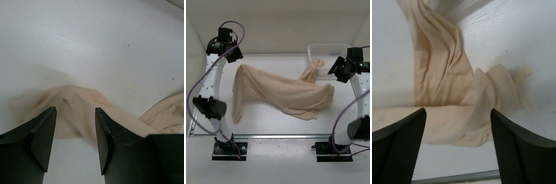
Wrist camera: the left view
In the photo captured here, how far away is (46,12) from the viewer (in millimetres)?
385

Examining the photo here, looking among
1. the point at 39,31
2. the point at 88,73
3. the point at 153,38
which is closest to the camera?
the point at 39,31

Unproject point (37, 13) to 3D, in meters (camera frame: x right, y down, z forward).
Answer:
(-0.140, -0.202, 0.379)

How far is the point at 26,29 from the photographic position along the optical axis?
37.6cm

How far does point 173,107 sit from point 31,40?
1.719 feet

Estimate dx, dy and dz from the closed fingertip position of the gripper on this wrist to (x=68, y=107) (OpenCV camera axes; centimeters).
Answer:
(-5.1, 2.5, 28.2)

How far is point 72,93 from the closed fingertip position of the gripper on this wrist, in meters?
0.281

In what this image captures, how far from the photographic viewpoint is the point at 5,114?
1.284 feet

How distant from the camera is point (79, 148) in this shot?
0.473 m

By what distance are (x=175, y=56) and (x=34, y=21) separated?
0.460m

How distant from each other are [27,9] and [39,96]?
227 mm

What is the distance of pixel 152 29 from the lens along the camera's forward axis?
1.597ft

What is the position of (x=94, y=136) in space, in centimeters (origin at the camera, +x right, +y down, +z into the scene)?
(0.6, 13.9, 46.6)

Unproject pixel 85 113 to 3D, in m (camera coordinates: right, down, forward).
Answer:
(-0.020, 0.065, 0.447)

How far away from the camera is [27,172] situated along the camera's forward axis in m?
0.074

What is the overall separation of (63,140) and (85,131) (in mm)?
72

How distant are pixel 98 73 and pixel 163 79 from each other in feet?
0.778

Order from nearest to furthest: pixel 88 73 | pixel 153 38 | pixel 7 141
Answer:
1. pixel 7 141
2. pixel 88 73
3. pixel 153 38

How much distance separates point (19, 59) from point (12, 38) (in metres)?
0.054

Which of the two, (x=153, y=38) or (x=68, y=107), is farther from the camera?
(x=153, y=38)

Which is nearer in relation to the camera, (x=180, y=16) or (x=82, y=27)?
(x=82, y=27)

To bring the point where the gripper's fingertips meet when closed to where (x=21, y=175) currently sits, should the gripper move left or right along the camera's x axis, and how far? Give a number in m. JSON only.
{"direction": "left", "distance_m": 0.019}

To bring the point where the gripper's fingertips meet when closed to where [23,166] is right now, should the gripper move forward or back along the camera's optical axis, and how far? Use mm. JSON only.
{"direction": "back", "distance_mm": 79}

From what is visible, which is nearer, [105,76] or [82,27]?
[82,27]

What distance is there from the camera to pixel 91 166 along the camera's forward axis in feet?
1.633

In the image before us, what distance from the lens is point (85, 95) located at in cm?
44.1

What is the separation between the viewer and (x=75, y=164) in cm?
47.8
